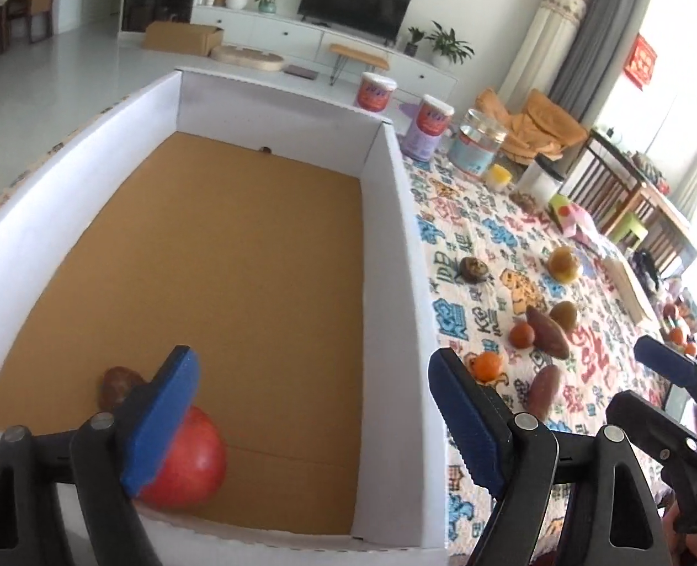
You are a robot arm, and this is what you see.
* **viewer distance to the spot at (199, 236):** 31.7 centimetres
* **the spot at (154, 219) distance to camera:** 30.7 centimetres
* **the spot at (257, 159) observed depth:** 43.5 centimetres
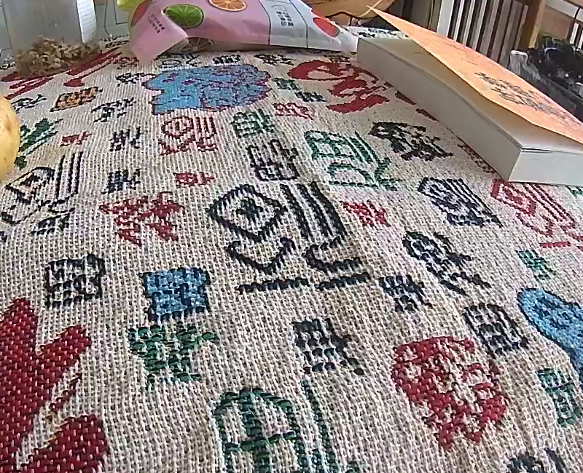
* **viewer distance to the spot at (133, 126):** 24.7 centimetres
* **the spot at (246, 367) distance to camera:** 12.9 centimetres
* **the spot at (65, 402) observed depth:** 11.3 centimetres
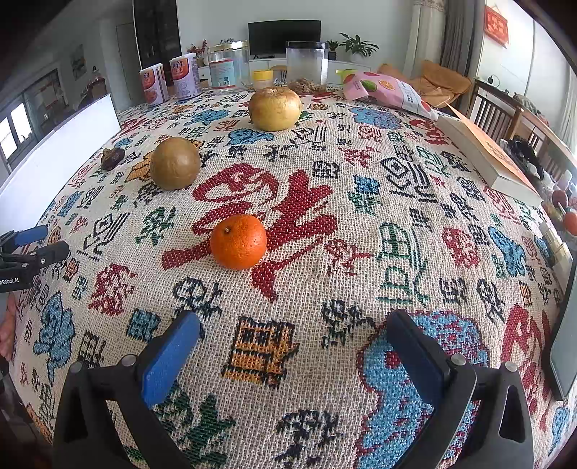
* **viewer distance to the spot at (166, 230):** 15.2 centimetres
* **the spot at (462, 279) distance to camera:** 12.3 centimetres
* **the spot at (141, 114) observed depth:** 38.2 centimetres
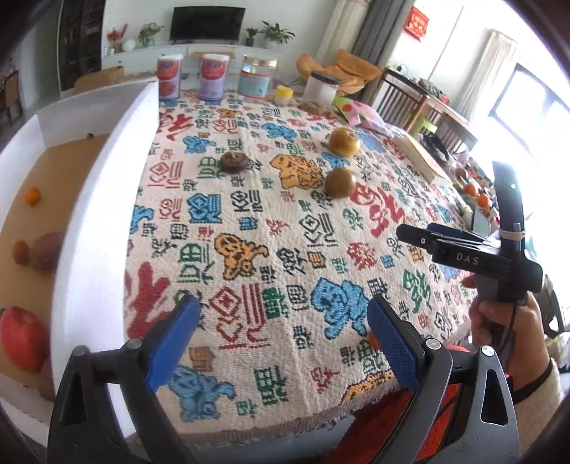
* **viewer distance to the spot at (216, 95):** 44.8 centimetres
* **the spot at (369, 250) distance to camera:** 29.5 centimetres
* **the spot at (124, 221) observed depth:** 20.0 centimetres
